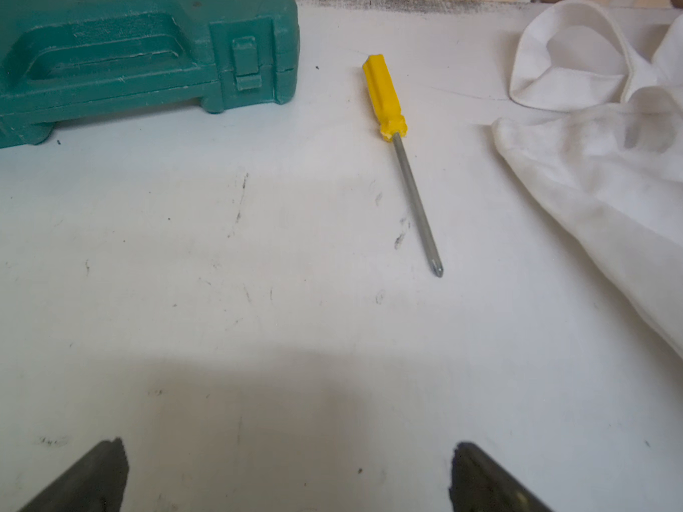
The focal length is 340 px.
**Question:** How far into the scene is the yellow-handled screwdriver at <382, 93>, counting from the camera in millimeters? Digits only.
**Answer:** 234

**Question:** Does the spot at pixel <456, 40> appear closer to the camera than the spot at pixel <326, 97> in this picture? Answer yes or no.
**Answer:** No

**Question:** camera to the spot at pixel <19, 57> distance pls
[millimeters] Digits only.
**Answer:** 172

